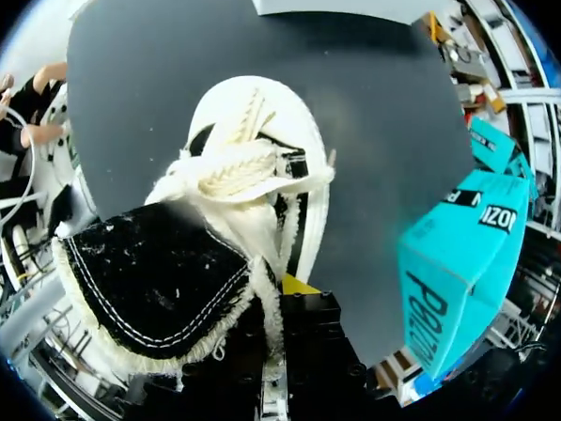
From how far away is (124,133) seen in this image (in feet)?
0.618

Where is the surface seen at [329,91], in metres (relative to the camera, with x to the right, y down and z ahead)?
(0.062, -0.147, 0.211)

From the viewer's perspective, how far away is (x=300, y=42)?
18.9 centimetres

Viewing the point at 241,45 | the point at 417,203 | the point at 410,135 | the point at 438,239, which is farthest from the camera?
the point at 417,203

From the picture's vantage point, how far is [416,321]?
0.876ft

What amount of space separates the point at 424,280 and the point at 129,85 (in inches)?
19.34

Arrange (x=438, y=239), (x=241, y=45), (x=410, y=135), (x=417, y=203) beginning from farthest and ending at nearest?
(x=417, y=203) > (x=410, y=135) > (x=438, y=239) > (x=241, y=45)

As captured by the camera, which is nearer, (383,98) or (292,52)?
(292,52)

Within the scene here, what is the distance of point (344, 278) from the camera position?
0.277m

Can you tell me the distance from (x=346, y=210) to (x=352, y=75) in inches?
7.27

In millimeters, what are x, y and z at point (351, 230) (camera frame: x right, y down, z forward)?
(97, 28, 259)

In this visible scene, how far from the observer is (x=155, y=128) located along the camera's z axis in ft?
0.639

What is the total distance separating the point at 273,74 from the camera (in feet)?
0.650

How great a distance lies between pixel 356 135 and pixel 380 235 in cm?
14.7

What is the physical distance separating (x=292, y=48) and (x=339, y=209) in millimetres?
220

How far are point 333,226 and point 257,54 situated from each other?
9.48 inches

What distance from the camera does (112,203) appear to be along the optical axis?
20.7 centimetres

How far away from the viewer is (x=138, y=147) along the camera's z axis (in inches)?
7.73

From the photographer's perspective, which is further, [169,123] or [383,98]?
[383,98]

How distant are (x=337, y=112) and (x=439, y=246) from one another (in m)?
0.221

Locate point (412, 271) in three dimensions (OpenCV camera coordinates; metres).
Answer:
(0.197, 0.092, 0.239)

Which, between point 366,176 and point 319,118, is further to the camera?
point 366,176

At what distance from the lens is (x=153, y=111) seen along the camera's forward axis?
189 mm
